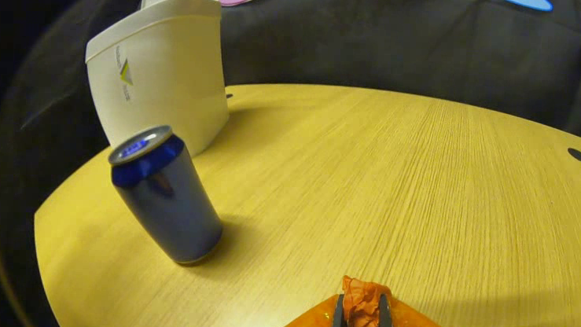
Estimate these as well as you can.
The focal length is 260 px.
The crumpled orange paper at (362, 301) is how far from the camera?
12 centimetres
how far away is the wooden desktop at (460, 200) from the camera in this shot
21 centimetres
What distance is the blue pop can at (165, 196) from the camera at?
15 centimetres
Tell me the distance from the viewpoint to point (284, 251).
19 centimetres
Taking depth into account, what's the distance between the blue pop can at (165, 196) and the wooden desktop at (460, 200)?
25 centimetres
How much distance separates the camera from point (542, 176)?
22 centimetres
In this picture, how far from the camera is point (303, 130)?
39 centimetres
